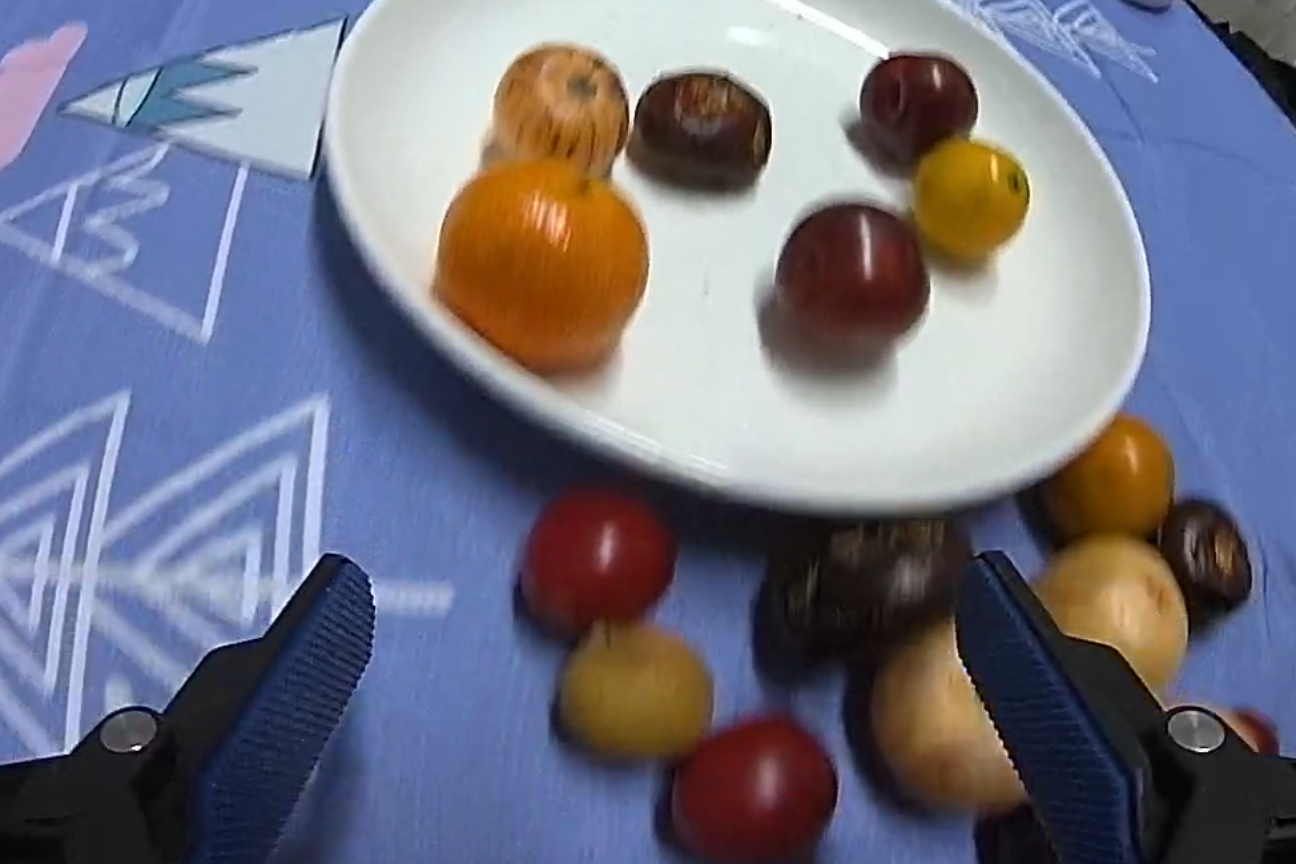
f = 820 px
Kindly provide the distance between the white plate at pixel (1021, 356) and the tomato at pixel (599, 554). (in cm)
Roughly 14.7 cm in a straight line.

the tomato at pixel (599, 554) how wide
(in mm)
I'd estimate 28 mm.

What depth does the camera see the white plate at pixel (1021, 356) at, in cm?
Roughly 23.0 cm.

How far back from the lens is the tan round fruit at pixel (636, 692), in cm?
I'd say 14.0 cm.

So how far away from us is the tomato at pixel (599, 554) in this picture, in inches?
The tomato at pixel (599, 554) sits about 6.0 in away.

